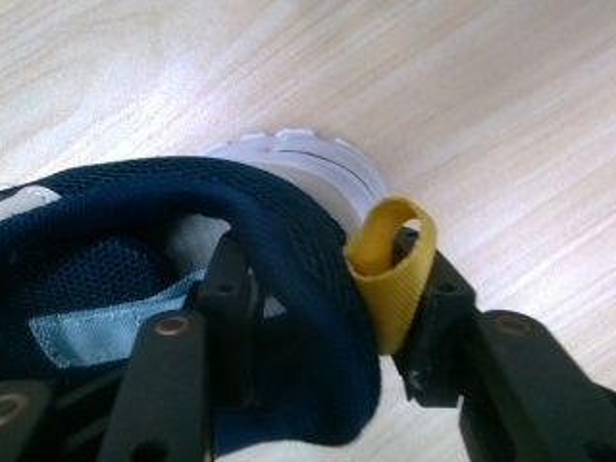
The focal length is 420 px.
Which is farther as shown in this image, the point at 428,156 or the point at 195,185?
the point at 428,156

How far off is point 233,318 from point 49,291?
52 mm

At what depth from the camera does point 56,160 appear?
0.505ft

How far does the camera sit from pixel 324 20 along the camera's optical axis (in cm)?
16.2

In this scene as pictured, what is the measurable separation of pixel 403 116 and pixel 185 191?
113mm

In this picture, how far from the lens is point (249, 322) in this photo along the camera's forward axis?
0.248 ft

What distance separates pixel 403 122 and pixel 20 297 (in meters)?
0.147

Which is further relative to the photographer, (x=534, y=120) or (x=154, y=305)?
(x=534, y=120)

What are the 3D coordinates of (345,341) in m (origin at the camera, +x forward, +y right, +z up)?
(0.080, 0.007, -0.021)

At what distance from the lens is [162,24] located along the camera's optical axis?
15.3 cm

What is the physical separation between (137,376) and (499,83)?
0.179 meters

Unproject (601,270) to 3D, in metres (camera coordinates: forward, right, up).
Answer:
(0.200, 0.134, -0.018)

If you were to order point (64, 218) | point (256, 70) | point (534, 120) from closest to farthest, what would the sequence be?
point (64, 218), point (256, 70), point (534, 120)

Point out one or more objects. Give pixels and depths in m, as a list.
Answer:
- navy shoe (110, 231): 0.094 m

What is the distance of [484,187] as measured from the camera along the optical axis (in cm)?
18.5

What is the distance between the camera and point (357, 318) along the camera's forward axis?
3.23 inches

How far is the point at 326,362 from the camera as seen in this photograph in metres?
0.082

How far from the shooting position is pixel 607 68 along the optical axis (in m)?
0.185
